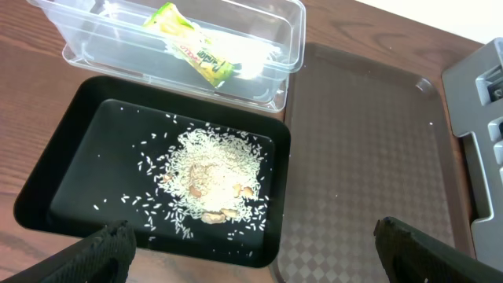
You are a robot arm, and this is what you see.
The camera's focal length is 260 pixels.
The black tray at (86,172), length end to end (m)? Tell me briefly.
The length of the black tray at (86,172) is about 0.271 meters.
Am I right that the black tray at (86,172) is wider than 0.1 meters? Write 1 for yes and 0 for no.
1
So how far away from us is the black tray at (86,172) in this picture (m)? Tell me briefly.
The camera is separated from the black tray at (86,172) by 0.303 meters.
